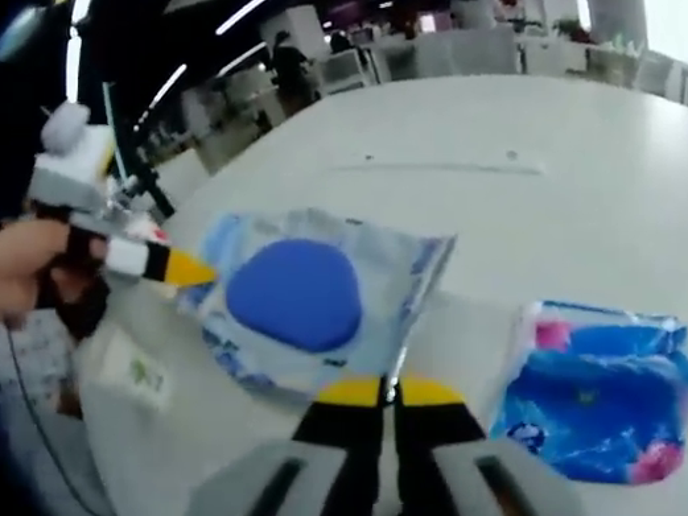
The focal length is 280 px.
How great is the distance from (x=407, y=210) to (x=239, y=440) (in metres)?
0.252

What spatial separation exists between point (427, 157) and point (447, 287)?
0.692 ft

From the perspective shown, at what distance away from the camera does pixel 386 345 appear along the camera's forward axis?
126 mm

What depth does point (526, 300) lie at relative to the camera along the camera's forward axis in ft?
0.504

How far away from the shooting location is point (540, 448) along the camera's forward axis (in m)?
0.084

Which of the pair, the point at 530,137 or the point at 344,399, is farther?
the point at 530,137

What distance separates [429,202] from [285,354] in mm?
197

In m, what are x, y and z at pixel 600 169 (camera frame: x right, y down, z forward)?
(0.286, -0.103, 0.200)

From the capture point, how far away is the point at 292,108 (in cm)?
316.9

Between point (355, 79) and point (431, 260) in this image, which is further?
point (355, 79)

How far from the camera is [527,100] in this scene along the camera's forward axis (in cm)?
38.7

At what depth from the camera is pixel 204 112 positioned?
4.422 metres

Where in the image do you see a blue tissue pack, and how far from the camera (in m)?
(604,389), 0.076 m

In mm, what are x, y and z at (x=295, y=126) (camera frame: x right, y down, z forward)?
(-154, -385, 741)

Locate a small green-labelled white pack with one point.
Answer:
(135,376)

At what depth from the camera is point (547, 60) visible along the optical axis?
1.506 m

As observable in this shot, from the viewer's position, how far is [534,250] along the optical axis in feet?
0.577

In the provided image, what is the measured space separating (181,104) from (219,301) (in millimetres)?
5803

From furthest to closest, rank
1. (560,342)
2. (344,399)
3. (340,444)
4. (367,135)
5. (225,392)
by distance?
(367,135) > (225,392) > (560,342) > (344,399) > (340,444)
